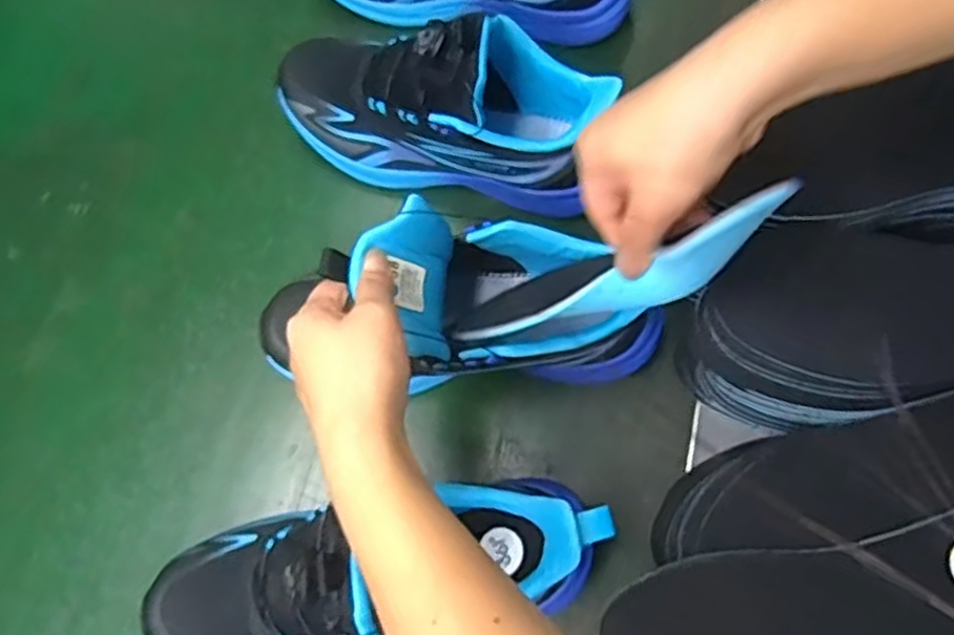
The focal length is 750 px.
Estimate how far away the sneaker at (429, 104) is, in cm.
51.8
